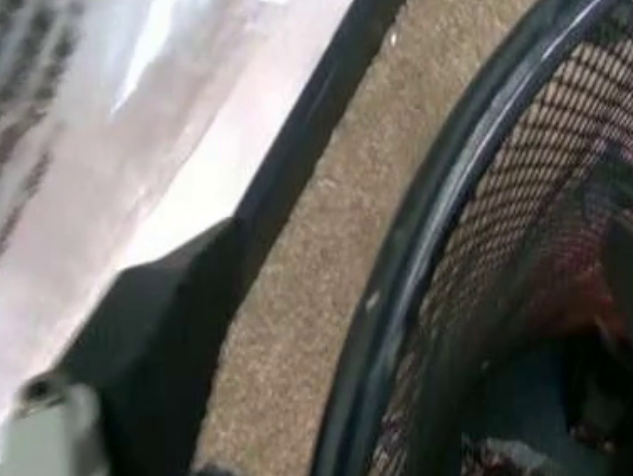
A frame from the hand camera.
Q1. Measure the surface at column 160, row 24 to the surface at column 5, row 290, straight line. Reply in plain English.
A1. The vector from the surface at column 160, row 24 to the surface at column 5, row 290 has a length of 5.7 cm.

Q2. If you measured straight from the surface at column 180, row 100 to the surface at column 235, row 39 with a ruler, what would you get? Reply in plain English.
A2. The actual distance between the surface at column 180, row 100 and the surface at column 235, row 39 is close to 2.1 cm.

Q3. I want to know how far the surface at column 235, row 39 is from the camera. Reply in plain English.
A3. In this image, the depth of the surface at column 235, row 39 is roughly 15.5 cm.

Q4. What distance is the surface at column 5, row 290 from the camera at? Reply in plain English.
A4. The camera sees the surface at column 5, row 290 at a depth of 13.0 cm.

